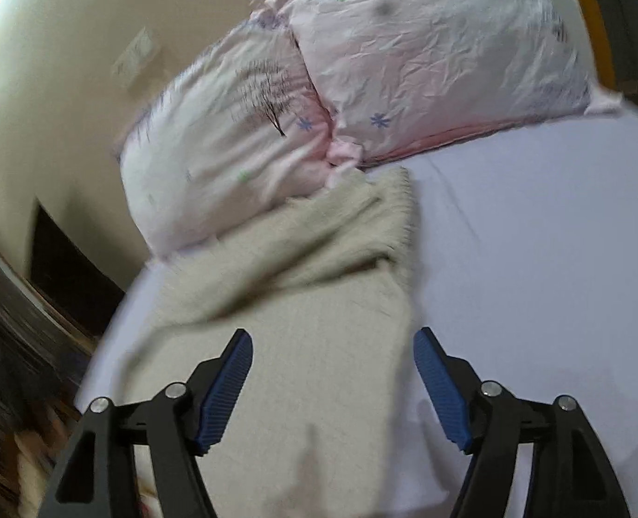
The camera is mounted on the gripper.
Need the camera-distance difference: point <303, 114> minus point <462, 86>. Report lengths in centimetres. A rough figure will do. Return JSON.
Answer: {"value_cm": 13}
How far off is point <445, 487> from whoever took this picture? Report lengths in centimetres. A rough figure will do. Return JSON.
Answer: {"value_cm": 11}
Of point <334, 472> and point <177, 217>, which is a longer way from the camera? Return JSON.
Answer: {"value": "point <177, 217>"}
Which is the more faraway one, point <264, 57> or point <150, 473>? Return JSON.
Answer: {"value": "point <264, 57>"}
